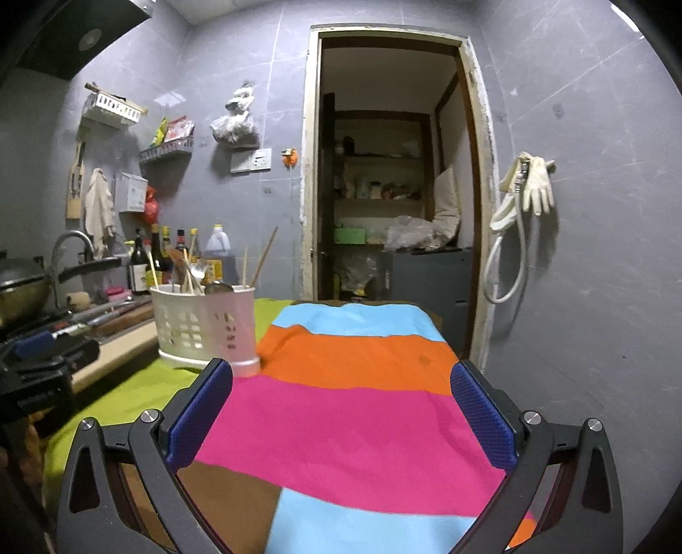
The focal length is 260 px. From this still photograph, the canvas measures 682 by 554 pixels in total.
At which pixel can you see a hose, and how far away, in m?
(521, 229), 0.717 m

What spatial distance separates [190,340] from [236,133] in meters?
0.806

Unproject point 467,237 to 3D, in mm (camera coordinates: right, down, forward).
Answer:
(793, -290, 1456)

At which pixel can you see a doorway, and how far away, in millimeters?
(392, 204), 2136 millimeters

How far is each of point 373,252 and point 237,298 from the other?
6.128 feet

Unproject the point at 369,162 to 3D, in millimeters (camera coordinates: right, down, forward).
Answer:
(269, -1056, 2085)

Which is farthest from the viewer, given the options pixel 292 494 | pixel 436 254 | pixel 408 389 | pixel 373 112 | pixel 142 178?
pixel 373 112

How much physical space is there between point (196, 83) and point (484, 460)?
1.546 meters

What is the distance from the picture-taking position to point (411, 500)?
142mm

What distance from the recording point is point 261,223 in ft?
3.073

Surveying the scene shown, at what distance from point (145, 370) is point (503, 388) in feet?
3.943

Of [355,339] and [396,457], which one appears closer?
[396,457]

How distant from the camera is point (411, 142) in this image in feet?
6.477

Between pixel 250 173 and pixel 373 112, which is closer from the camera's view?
pixel 250 173

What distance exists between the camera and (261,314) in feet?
1.958

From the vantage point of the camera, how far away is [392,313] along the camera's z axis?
1.967 ft

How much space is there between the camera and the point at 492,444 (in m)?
0.063

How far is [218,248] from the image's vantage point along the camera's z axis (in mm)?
890

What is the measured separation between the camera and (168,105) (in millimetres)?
862
